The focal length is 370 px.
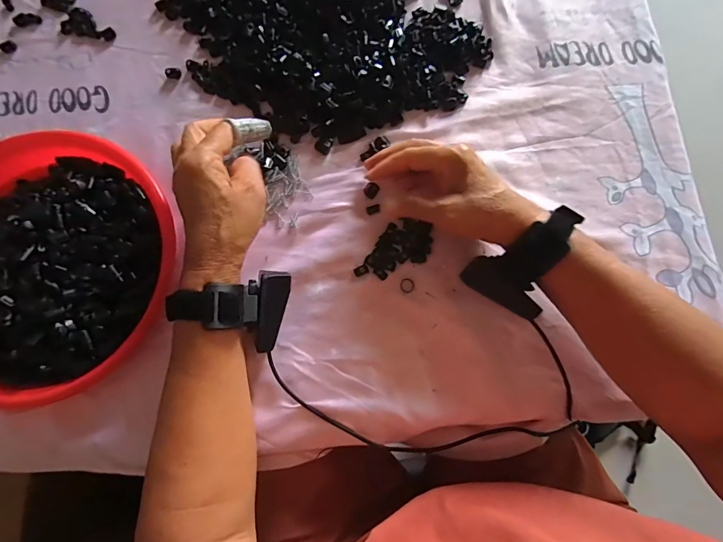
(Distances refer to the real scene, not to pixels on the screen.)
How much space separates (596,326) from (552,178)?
158 millimetres

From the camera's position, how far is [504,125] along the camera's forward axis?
391 mm

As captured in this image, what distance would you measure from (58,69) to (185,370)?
37.9cm

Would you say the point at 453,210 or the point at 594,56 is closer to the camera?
the point at 453,210

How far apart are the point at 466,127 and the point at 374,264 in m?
0.17

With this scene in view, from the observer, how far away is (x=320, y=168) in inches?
15.31

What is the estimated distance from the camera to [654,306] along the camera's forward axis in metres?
0.28

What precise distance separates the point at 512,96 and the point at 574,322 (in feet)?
0.79

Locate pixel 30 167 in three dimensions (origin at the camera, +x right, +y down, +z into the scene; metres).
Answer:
(-0.341, -0.106, 0.387)

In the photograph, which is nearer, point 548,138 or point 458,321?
point 458,321

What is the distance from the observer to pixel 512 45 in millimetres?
406

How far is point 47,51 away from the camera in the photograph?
41.4cm

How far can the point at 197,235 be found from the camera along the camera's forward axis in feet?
0.95

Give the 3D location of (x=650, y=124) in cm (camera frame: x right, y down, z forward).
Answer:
(29.7, -15.1, 38.5)

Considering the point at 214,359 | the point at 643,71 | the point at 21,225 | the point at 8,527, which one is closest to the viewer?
the point at 214,359

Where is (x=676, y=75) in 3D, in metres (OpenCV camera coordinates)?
(1.664, -1.031, 1.982)

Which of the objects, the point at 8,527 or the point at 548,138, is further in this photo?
the point at 8,527

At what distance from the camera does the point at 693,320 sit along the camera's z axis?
275 millimetres

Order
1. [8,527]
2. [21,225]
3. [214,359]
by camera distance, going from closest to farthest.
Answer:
[214,359]
[21,225]
[8,527]

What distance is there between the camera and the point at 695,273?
0.36 metres

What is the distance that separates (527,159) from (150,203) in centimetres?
37.7

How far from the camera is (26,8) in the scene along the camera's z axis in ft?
1.38

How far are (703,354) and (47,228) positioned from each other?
54.2 centimetres
